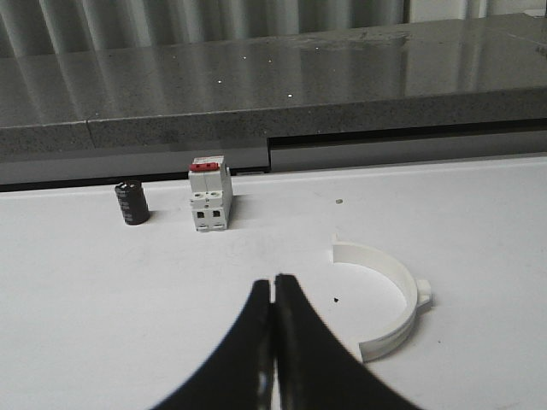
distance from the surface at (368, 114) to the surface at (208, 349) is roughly 34.2 cm
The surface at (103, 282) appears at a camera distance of 41.3 cm.
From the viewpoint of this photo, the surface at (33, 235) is 50.4 cm away.
